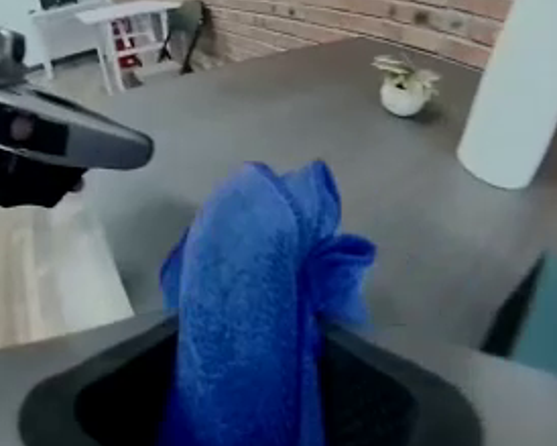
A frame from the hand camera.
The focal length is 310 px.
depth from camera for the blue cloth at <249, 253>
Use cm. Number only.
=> 9.7
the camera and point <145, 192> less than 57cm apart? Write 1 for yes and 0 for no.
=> 1
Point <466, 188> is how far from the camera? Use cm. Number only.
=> 31.0
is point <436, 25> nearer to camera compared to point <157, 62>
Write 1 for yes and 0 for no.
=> 1
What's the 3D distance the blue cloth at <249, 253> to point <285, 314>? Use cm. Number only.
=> 2.2
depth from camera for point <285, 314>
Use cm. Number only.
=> 9.0
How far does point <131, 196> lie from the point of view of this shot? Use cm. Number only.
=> 29.1
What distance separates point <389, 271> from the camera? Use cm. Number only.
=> 24.0
